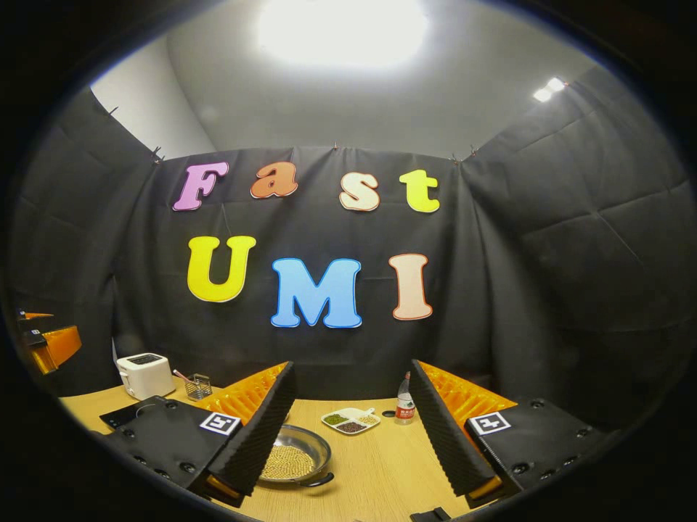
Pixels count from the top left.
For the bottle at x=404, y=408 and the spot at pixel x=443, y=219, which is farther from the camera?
It's the spot at pixel x=443, y=219.
